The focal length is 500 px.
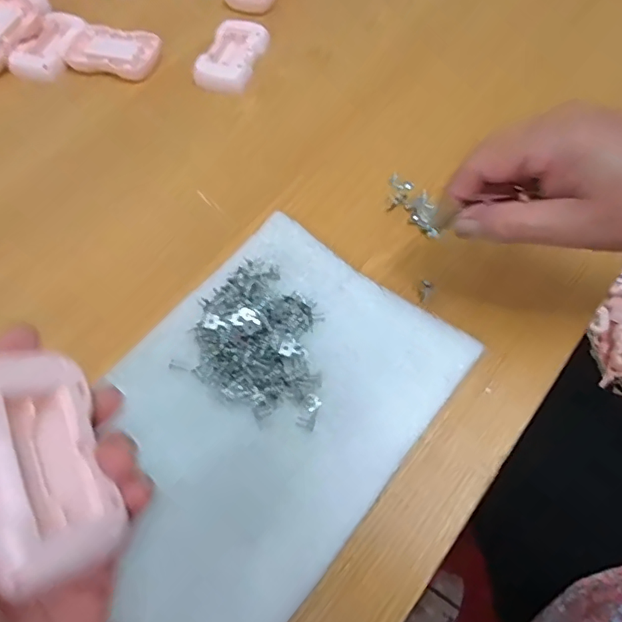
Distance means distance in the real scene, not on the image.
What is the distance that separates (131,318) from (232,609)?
0.20 meters

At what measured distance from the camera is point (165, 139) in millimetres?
464

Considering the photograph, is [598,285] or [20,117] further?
[20,117]

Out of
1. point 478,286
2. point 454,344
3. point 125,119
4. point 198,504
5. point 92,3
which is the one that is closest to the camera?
point 198,504

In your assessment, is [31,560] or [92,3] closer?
[31,560]

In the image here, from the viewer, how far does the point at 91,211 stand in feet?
1.41

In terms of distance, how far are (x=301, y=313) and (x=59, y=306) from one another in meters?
0.18

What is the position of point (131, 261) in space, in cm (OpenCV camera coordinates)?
(-14.2, -3.9, 39.8)

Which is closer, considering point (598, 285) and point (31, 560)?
point (31, 560)

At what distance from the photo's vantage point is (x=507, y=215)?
274 mm

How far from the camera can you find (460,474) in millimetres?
309

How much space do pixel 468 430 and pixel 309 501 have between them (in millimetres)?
109

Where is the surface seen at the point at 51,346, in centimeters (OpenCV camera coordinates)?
(-17.6, 2.4, 34.3)

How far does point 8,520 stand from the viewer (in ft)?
0.56

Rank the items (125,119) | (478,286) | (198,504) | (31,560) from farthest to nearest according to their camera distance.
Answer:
(125,119)
(478,286)
(198,504)
(31,560)

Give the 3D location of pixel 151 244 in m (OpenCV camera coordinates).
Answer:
(-0.129, -0.053, 0.407)

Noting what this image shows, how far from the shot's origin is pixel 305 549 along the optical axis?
29.6 cm

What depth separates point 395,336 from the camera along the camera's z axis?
1.129 ft

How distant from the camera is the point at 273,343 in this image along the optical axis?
0.33 meters

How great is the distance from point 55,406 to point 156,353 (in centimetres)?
14.2

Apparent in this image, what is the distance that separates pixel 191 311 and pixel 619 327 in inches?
33.47

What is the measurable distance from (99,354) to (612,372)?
874 millimetres

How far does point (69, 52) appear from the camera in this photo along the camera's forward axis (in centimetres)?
50.8
